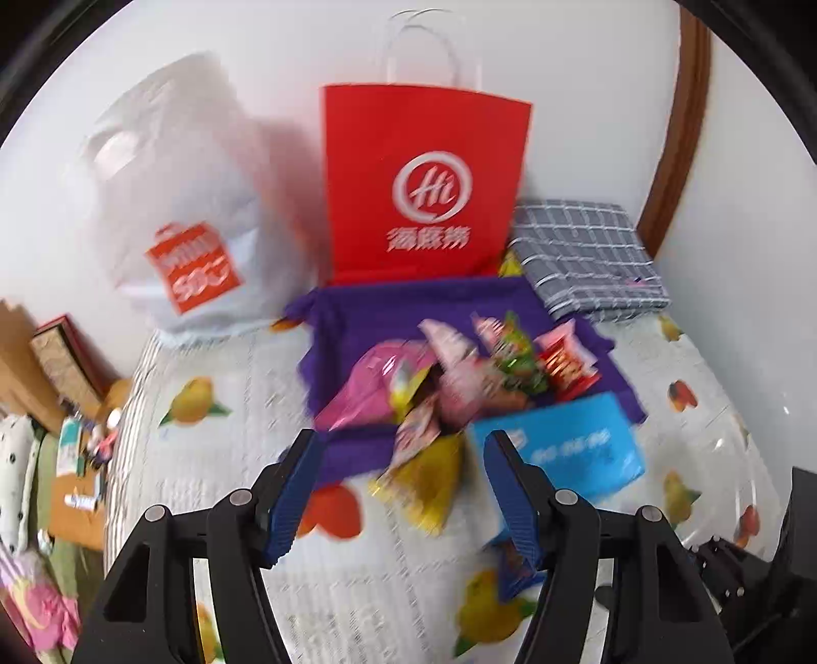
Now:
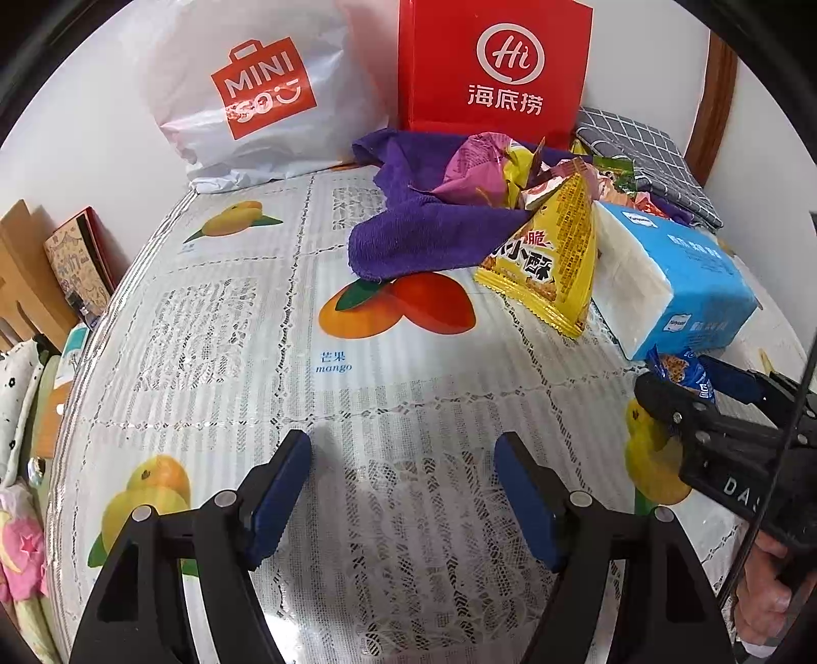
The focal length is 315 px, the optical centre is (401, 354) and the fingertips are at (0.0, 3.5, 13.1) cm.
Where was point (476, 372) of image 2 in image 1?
[357, 565]
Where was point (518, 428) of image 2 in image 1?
[379, 603]
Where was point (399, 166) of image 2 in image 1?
[319, 356]
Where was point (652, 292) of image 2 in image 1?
[493, 514]
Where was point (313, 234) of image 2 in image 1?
[255, 434]
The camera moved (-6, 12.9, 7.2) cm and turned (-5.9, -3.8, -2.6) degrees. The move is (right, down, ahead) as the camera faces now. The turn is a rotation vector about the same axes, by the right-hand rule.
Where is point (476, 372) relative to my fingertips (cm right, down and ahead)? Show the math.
In image 1: (357, 565)
Lens distortion: too large to triangulate
Depth by eye: about 14.2 cm
Right of the camera = (x - centre x) * depth / focal length = (476 - 401) * 14.2 / 315 = 3.4 cm
Down from the camera = (y - centre y) * depth / focal length = (372 - 354) * 14.2 / 315 = 0.8 cm
From the fingertips = (right, down, depth) - fingertips = (3.4, 0.8, 14.2) - (0.0, 3.5, 13.1) = (3.4, -2.7, 1.1) cm
Would the fingertips close on that exact spot? no
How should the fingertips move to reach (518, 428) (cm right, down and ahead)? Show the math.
In image 1: (379, 603)
Lens distortion: too large to triangulate
Depth by eye: about 12.5 cm
Right of the camera: about 5.0 cm
Down from the camera: about 3.1 cm
From the fingertips = (right, down, depth) - fingertips = (5.0, 3.1, 12.5) - (0.0, 3.5, 13.1) = (5.0, -0.4, -0.6) cm
Would the fingertips close on that exact spot? maybe
